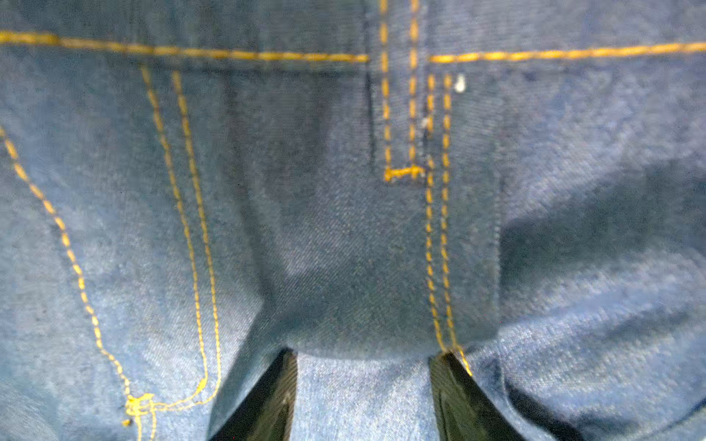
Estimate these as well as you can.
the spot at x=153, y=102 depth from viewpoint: 6.3 cm
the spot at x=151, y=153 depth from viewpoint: 6.7 cm
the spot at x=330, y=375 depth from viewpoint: 9.4 cm
